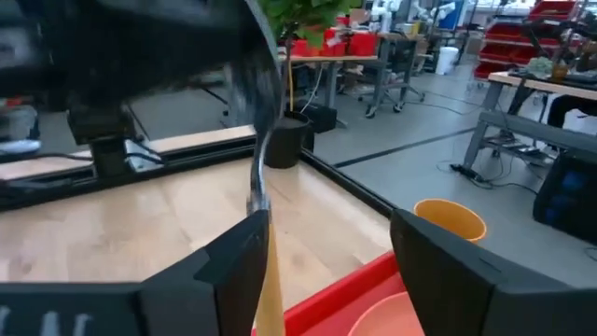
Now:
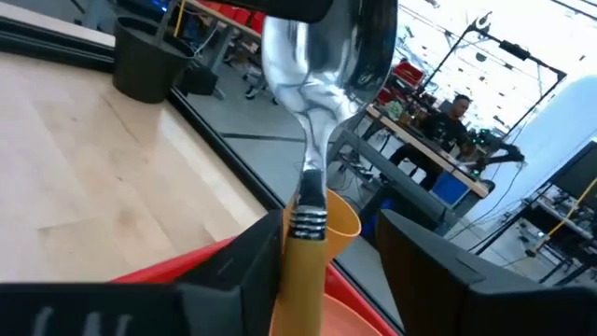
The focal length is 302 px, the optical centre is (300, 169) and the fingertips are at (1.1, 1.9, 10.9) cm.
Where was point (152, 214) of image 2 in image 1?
[313, 253]
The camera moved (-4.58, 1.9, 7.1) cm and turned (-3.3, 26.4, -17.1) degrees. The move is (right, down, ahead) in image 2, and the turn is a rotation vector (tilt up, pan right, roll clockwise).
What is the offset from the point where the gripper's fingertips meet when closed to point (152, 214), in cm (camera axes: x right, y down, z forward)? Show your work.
Same point in image 1: (313, 253)
Lens distortion: small, but there's too little parallax to triangulate reliably
Depth: about 30.5 cm
Right of the camera = (x - centre x) * depth / focal length = (152 - 300) * 30.5 / 302 = -14.9 cm
Down from the camera = (y - centre y) * depth / focal length = (214 - 169) * 30.5 / 302 = 4.5 cm
From the fingertips = (right, down, depth) - fingertips = (-14.9, 4.5, 30.5) - (1.1, 1.9, 10.9) = (-16.0, 2.6, 19.6) cm
Between the fingers? no
